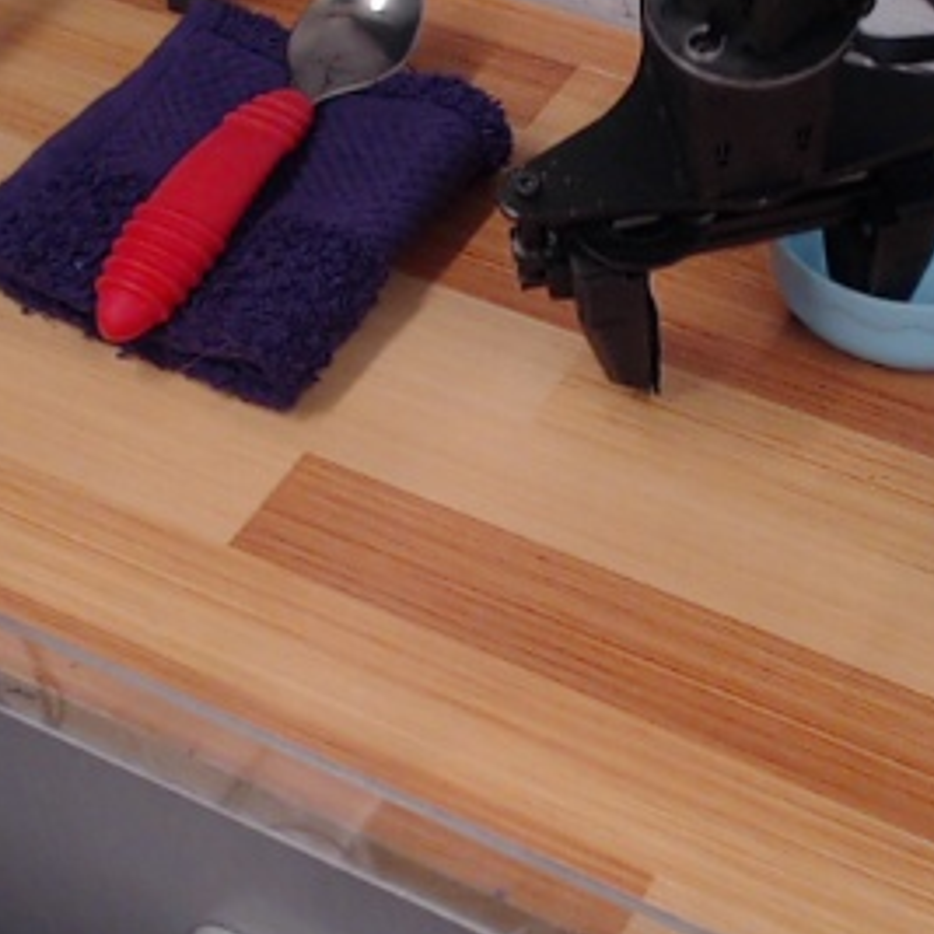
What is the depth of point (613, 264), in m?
0.434
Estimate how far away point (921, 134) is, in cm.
42.9
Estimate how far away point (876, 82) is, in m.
0.436
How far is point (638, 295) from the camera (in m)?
0.442
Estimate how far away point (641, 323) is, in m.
0.452
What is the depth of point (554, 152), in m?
0.431
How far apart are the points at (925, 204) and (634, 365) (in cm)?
7.4
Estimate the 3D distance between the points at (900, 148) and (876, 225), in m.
0.022
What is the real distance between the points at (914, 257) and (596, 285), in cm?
7.1
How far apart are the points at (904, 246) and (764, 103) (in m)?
0.064
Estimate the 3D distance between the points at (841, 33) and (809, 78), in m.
0.010
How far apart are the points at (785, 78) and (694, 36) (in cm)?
1.9
